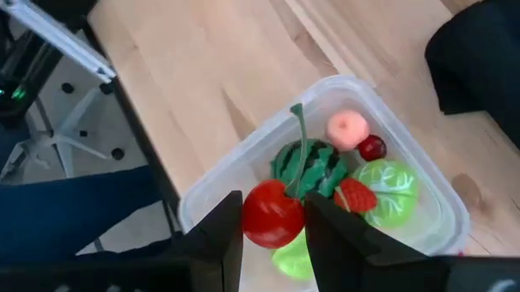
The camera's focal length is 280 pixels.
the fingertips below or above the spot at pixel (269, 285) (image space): Above.
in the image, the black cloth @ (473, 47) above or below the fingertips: Above.
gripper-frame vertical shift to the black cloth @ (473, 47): Up by 6 cm.
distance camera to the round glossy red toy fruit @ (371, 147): 22 cm.
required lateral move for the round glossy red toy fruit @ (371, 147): Right.
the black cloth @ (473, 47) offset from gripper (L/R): Right by 13 cm.
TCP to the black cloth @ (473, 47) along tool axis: 10 cm.
